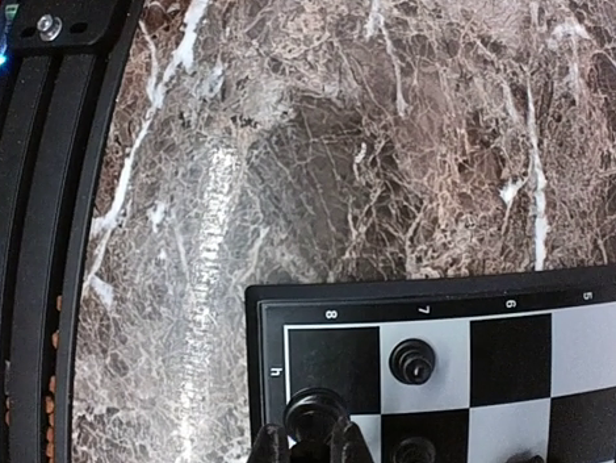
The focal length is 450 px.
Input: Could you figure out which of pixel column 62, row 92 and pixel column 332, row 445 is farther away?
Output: pixel column 62, row 92
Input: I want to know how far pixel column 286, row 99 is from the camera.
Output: 179 mm
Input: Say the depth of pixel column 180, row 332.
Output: 174 mm
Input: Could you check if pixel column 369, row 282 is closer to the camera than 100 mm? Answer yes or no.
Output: no
